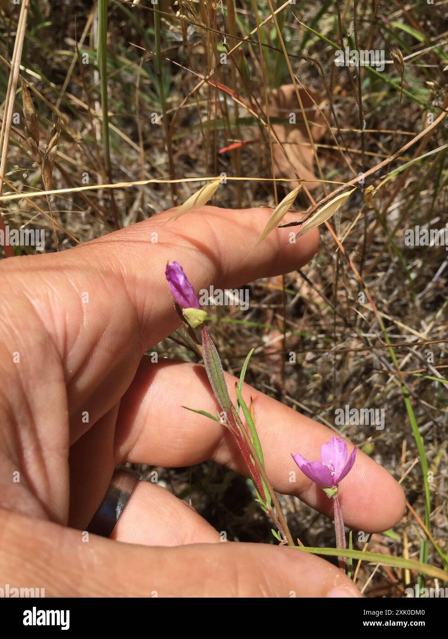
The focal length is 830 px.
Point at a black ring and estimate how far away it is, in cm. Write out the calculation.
Location: (114, 502)
Edge pixels: (96, 534), (130, 470)
Apparent size = sqrt((130 - 96)^2 + (534 - 470)^2) = 72 px
Physical size: about 1.9 cm
Depth = focal length * physical size / apparent size = 830 * 1.9 / 72 = 21.9 cm
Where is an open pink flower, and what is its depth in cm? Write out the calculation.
Location: (328, 464)
Edge pixels: (304, 474), (356, 450)
Apparent size = sqrt((356 - 304)^2 + (474 - 450)^2) = 57 px
Physical size: about 1.3 cm
Depth = focal length * physical size / apparent size = 830 * 1.3 / 57 = 18.9 cm
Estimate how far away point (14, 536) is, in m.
0.148
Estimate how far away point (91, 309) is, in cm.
18.2
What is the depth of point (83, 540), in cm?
15.4
